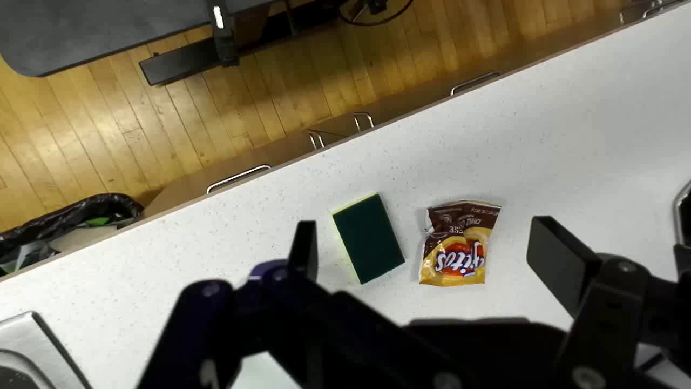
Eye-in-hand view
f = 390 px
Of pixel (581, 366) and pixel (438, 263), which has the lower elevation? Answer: pixel (438, 263)
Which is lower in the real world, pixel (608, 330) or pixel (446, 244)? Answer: pixel (446, 244)
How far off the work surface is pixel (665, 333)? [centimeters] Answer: roughly 43.1 centimetres
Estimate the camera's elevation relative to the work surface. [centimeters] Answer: roughly 50.4 centimetres
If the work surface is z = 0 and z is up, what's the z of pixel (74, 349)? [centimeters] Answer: roughly 0.0 centimetres
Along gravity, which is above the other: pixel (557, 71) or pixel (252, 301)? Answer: pixel (252, 301)
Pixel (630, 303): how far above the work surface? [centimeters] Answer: roughly 44.1 centimetres
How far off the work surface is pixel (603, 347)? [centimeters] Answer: roughly 45.1 centimetres
